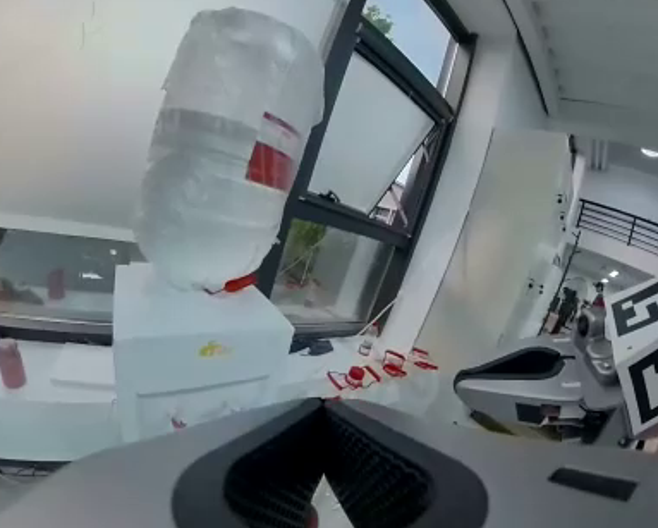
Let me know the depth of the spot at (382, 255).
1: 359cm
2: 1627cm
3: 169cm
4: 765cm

3

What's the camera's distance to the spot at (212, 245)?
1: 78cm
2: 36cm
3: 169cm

2

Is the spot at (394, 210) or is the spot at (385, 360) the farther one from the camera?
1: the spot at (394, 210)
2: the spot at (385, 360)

1

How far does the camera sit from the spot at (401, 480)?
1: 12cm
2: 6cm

2

